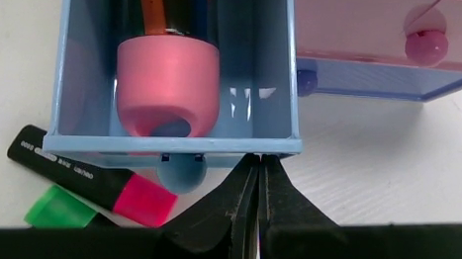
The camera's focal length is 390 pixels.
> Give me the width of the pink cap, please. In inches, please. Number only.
1.3
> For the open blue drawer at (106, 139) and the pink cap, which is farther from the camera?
pink cap
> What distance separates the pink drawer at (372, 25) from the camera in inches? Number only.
6.6
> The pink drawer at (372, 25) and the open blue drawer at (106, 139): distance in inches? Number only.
4.6
